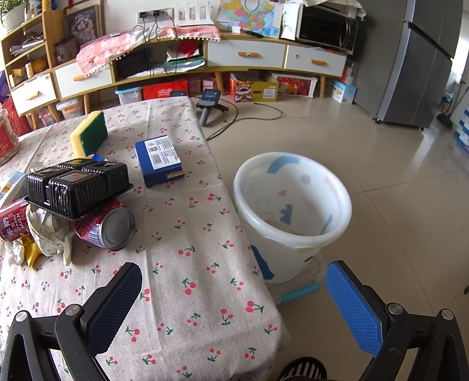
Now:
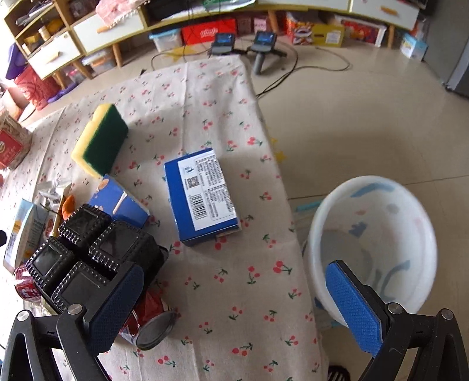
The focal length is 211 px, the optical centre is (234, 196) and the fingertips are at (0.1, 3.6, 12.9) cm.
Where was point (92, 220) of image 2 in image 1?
[84, 161]
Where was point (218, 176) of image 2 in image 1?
[170, 146]
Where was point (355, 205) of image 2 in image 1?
[275, 185]
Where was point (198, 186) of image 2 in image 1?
[157, 150]
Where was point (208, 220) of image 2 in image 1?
[162, 164]
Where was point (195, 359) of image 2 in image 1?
[146, 264]
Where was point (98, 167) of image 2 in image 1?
[87, 149]
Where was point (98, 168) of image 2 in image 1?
[87, 149]
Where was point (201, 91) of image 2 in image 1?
[160, 114]
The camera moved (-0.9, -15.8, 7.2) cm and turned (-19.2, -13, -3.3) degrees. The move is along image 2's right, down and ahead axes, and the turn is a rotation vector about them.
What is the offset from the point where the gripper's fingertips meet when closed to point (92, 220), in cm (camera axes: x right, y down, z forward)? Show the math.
Same point in image 1: (84, 161)
Lens distortion: too large to triangulate
Depth by eye ~ 16.2 cm
Right of the camera ~ -13.1 cm
Down from the camera ~ 2.3 cm
From the fingertips = (right, down, depth) - fingertips = (-13.1, 2.3, 16.2) - (0.1, 3.6, 12.9) = (-13.2, -1.3, 3.3) cm
Would closing now pinch that exact spot? no
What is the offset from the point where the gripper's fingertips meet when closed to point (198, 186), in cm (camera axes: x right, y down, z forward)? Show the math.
Same point in image 1: (157, 150)
Lens distortion: small
Corrected for the turn = (157, 150) rotated by (19.2, 13, 3.3) degrees = (206, 68)
Shift in y = 68 - 186 = -118 px
Pixels from centre = 68 - 196 = -128 px
Depth = (focal length * move down - pixels from centre * move ahead) / shift = (211 * (-15.8) - (-128) * 7.2) / (-118) = (-3333.8 - (-921.6)) / (-118) = -2412.2 / (-118) = 20.4 cm
Right of the camera = (x - centre x) * depth / focal length = (198 - 234) * 20.4 / 211 = -3.5 cm
Down from the camera = (y - centre y) * depth / focal length = (186 - 196) * 20.4 / 211 = -1.0 cm
From the fingertips = (right, down, depth) - fingertips = (-3.5, -1.0, 20.4) - (0.1, 3.6, 12.9) = (-3.6, -4.6, 7.5) cm
Would closing now pinch that exact spot? no
